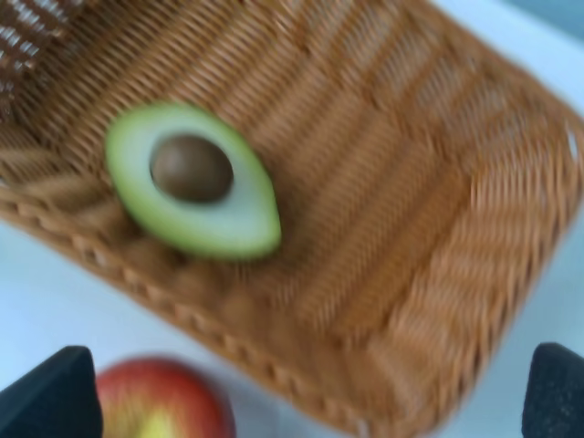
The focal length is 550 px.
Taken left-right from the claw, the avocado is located 5 cm left.
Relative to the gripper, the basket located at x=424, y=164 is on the right.
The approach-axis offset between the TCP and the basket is 20 cm.
